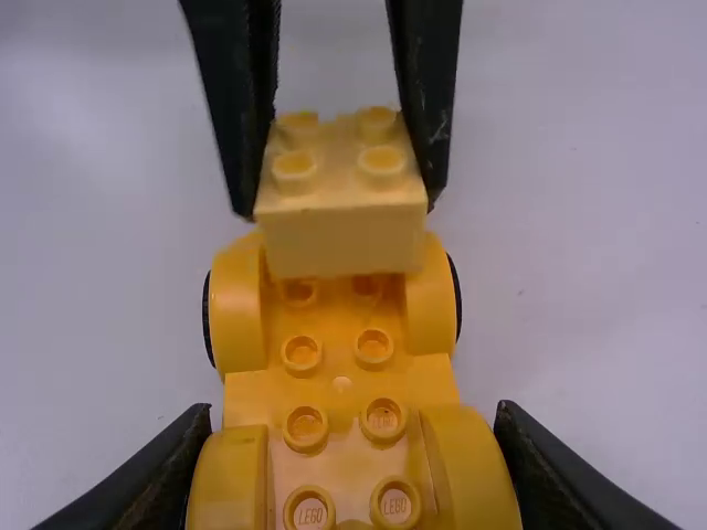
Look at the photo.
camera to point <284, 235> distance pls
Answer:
0.085 m.
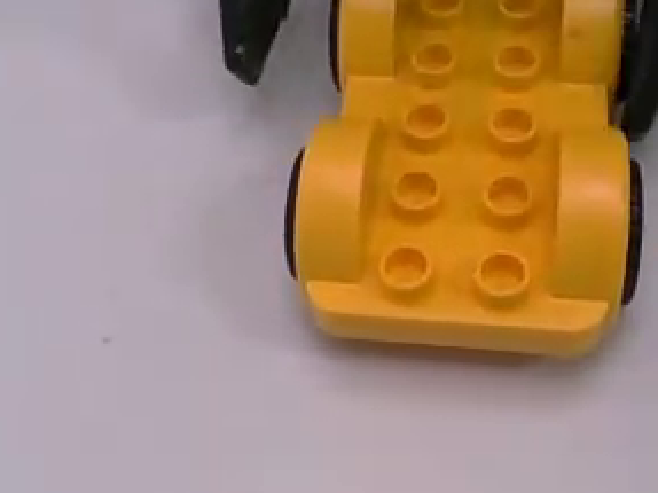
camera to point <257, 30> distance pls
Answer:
0.180 m.
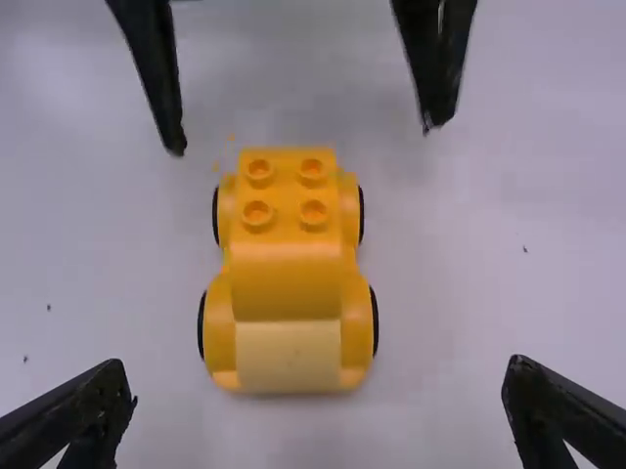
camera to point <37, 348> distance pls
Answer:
0.147 m.
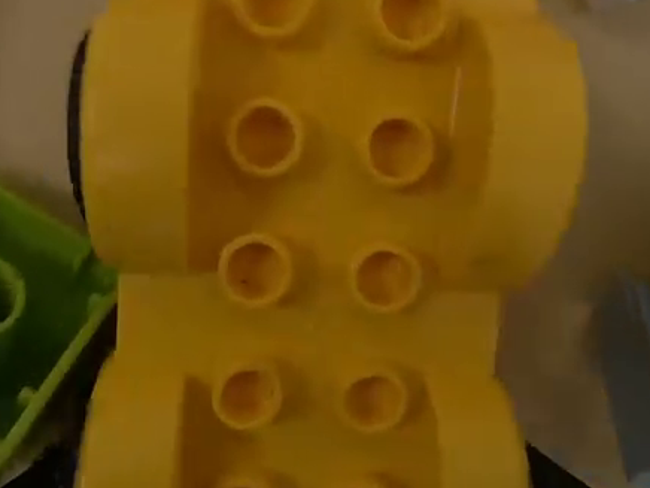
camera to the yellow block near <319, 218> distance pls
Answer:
0.068 m.
